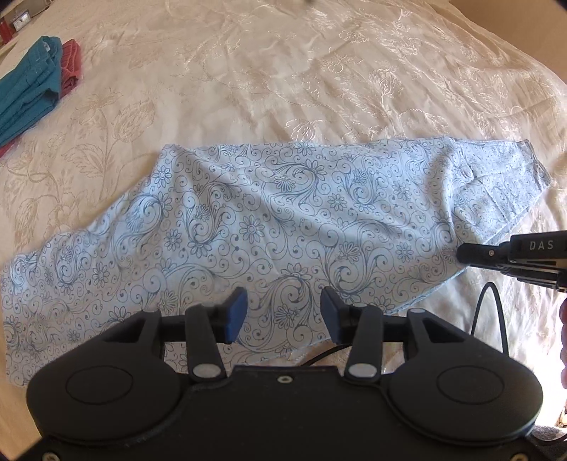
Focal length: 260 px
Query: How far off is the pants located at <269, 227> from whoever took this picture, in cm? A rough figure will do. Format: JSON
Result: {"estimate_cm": 21}
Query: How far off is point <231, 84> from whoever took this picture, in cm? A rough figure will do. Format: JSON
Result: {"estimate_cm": 27}
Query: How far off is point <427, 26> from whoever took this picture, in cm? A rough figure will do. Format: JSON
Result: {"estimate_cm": 43}
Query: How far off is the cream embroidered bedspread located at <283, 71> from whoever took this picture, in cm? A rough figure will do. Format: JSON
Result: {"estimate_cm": 29}
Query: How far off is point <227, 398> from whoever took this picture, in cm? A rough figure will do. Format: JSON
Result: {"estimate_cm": 5}
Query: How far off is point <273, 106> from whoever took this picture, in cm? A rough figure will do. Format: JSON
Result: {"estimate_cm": 27}
